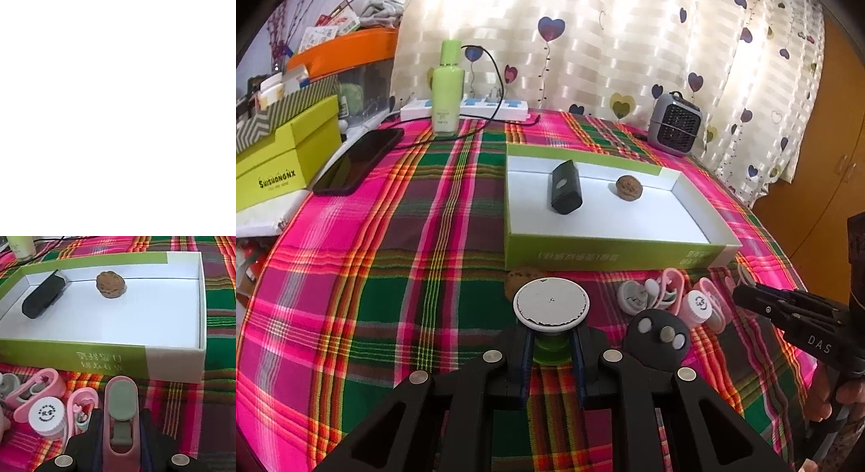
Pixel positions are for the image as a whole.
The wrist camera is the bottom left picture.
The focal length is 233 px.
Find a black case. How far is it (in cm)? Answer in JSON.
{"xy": [44, 297], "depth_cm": 24.9}
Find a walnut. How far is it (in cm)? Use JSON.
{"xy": [112, 285], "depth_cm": 23.2}
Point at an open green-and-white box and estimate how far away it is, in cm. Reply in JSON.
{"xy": [172, 361], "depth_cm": 14.6}
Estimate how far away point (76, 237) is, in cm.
44.7
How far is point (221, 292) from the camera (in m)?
0.22
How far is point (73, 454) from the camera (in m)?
0.08
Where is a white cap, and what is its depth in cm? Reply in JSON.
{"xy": [46, 417], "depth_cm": 14.3}
